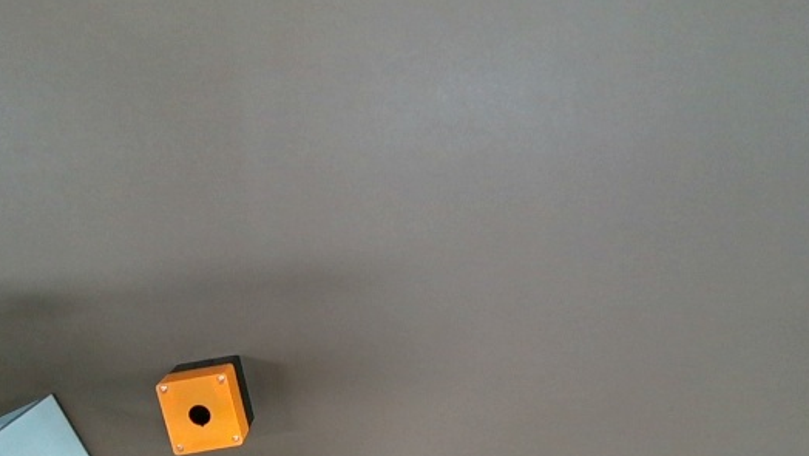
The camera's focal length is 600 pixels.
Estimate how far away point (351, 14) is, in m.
0.568
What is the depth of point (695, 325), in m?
0.646
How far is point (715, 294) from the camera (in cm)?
63.8
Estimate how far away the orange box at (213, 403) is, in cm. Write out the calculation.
Actual span ≈ 8.5 cm
Opposite edges: (163, 412), (248, 398)
Span in pixels = √((248 - 163)² + (412 - 398)²) = 86 px
Depth = focal length · actual span / span in pixels = 600 · 8.5 / 86 = 59.3 cm
